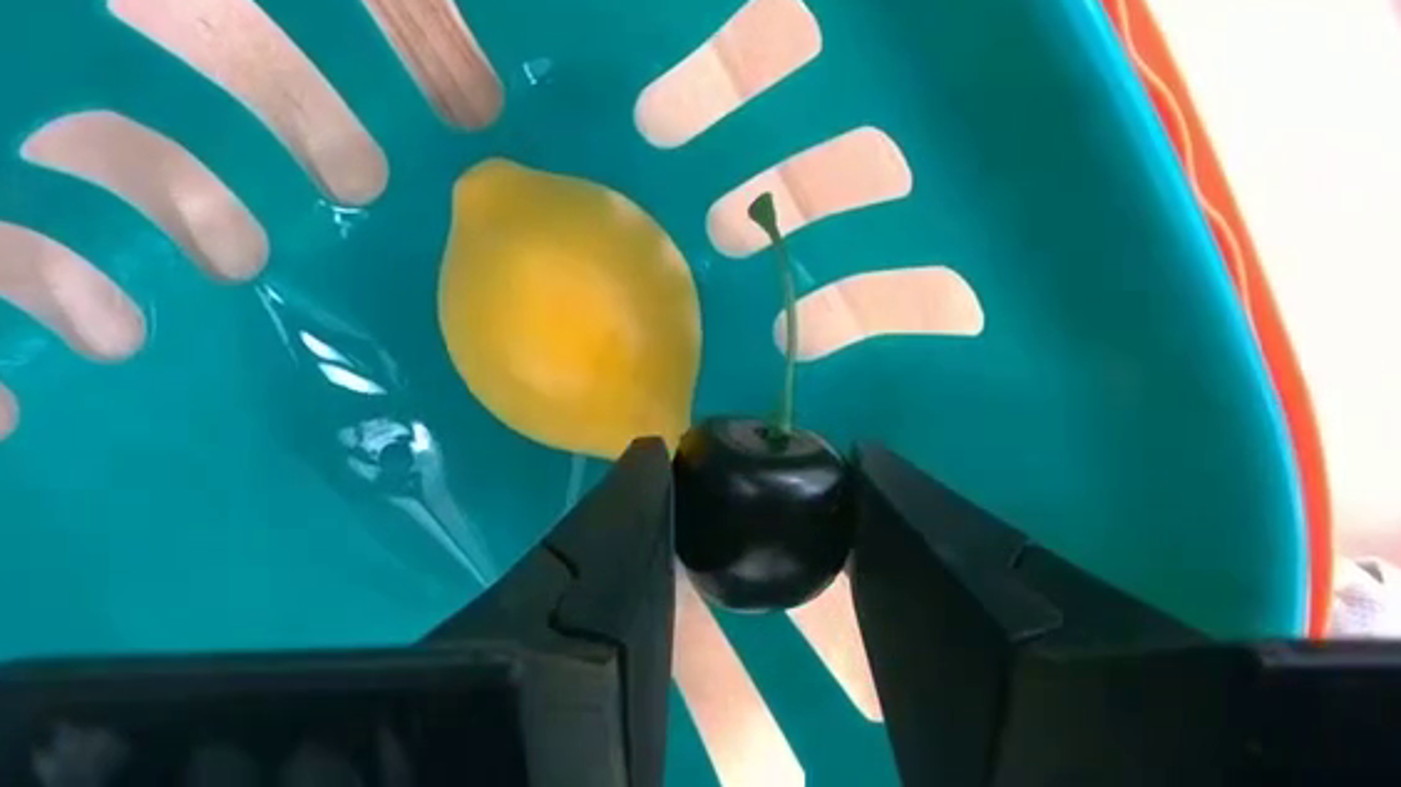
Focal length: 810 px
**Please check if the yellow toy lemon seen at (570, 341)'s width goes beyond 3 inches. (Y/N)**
N

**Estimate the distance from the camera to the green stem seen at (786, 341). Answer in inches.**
Estimated at 6.7 inches.

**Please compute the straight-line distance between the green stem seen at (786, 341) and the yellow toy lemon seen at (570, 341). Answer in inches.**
Around 1.8 inches.

